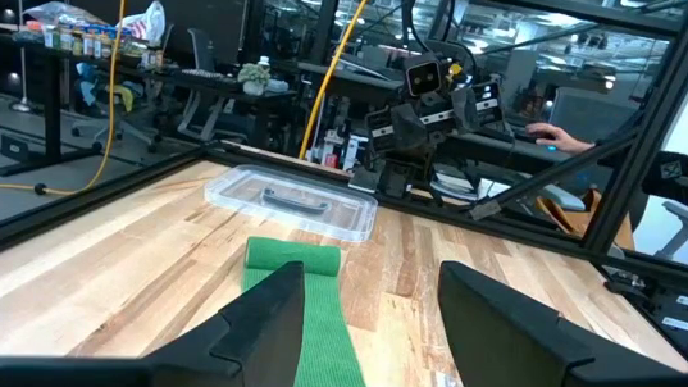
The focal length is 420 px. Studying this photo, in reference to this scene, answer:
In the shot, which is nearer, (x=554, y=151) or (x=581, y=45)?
(x=554, y=151)

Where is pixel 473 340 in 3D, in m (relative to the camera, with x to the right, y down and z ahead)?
(0.026, 0.030, 0.085)

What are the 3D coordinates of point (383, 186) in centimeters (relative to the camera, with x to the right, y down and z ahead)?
(7.2, -1.2, 77.2)

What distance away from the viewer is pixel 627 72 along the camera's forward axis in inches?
131.17

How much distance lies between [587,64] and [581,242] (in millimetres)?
3188

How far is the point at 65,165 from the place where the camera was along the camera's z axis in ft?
8.858

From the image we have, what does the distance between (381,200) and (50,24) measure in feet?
7.600

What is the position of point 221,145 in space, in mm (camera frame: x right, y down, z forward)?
(-251, -97, 838)

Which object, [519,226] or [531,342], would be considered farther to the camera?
[519,226]

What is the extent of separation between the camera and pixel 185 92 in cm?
339.2

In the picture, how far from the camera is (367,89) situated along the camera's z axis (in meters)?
1.137

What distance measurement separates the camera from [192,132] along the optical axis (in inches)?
125.73

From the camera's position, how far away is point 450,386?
35.2cm

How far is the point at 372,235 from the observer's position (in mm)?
630

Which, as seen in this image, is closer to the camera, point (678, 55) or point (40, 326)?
point (40, 326)

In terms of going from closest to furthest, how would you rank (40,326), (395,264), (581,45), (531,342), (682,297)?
1. (531,342)
2. (40,326)
3. (395,264)
4. (682,297)
5. (581,45)

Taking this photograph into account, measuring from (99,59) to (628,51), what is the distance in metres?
3.641

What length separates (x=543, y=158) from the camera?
1.084 metres

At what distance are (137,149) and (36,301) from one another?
3383 millimetres

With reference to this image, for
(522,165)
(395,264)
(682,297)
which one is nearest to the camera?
(395,264)

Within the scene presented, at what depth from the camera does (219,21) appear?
3442 millimetres

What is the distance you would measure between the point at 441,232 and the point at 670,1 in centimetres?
341.9

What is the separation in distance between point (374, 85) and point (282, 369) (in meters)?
1.101
